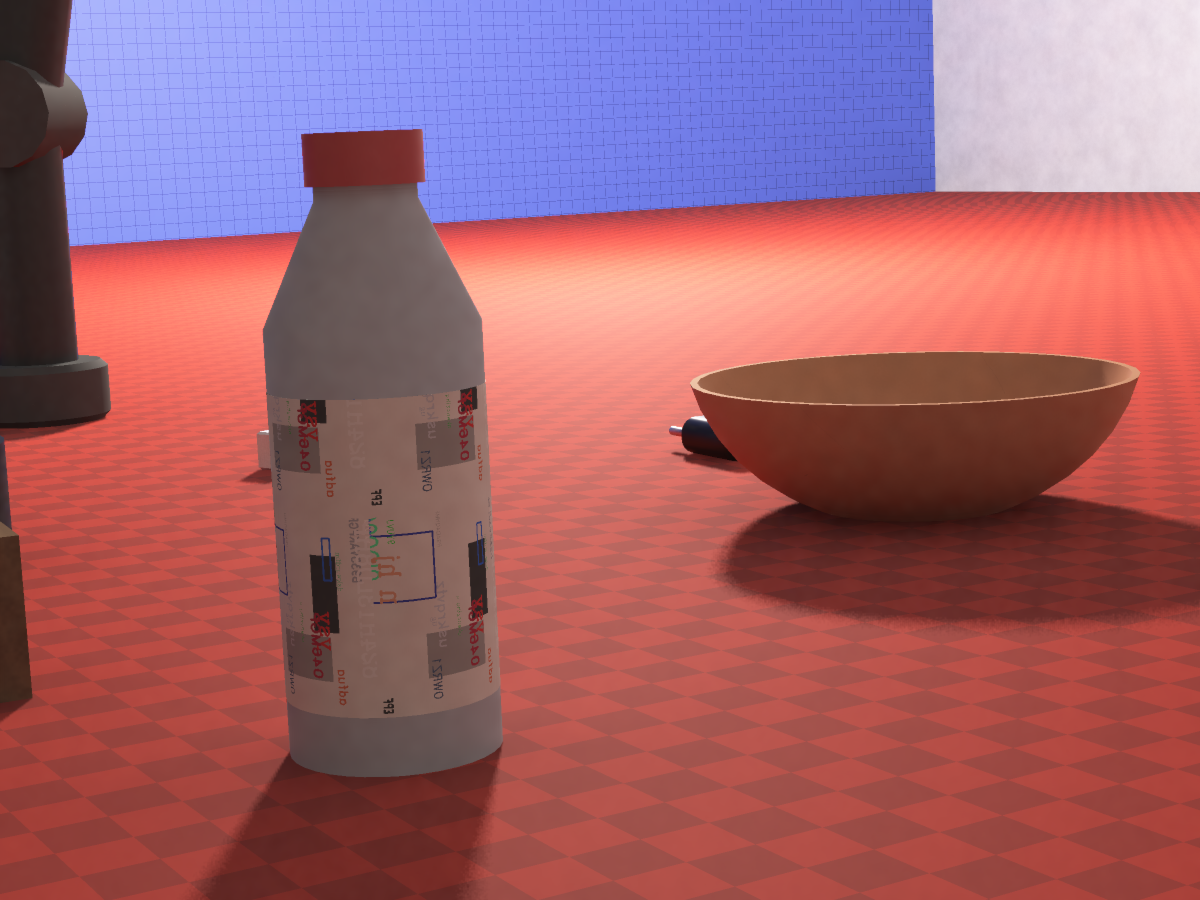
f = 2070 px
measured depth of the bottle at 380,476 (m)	0.497
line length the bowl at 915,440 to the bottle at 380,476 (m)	0.310
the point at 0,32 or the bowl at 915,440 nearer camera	bowl at 915,440
